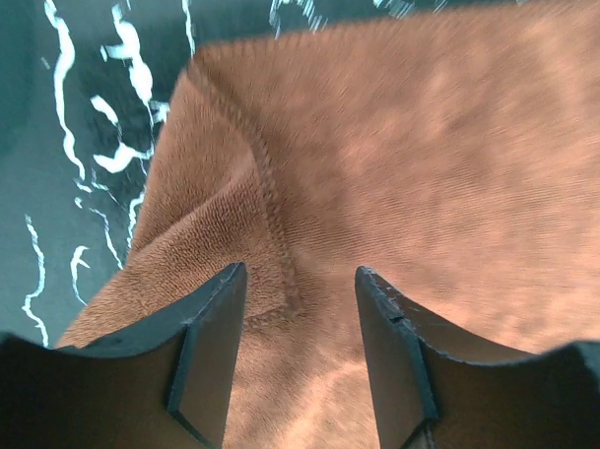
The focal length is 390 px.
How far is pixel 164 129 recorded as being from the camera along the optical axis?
0.159m

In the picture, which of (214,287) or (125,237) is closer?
(214,287)

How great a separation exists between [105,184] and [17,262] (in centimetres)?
5.3

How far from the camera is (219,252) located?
155 millimetres

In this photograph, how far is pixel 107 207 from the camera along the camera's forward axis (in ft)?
0.543

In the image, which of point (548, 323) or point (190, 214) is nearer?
point (190, 214)

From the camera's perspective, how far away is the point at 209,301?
0.341ft

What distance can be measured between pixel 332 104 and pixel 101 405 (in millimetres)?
138

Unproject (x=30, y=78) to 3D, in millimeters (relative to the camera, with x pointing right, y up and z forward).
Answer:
(-109, 59, 156)

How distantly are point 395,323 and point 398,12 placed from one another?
12.9cm

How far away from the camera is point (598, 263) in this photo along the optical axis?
17.4 cm

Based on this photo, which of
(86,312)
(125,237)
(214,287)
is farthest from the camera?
(125,237)

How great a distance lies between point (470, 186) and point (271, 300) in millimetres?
102

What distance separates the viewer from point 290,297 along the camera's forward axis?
0.172m

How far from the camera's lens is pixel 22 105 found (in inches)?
6.21

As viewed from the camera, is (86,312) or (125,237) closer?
(86,312)

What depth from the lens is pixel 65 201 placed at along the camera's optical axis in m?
0.164

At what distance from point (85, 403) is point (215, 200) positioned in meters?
0.109

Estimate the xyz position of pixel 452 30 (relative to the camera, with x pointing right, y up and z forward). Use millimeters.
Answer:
(63, 81, 158)

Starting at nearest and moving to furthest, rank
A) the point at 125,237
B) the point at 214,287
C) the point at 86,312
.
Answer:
1. the point at 214,287
2. the point at 86,312
3. the point at 125,237

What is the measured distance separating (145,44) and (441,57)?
0.400 ft

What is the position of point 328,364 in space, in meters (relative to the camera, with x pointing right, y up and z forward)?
(0.013, -0.066, 0.178)

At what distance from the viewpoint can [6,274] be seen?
169mm
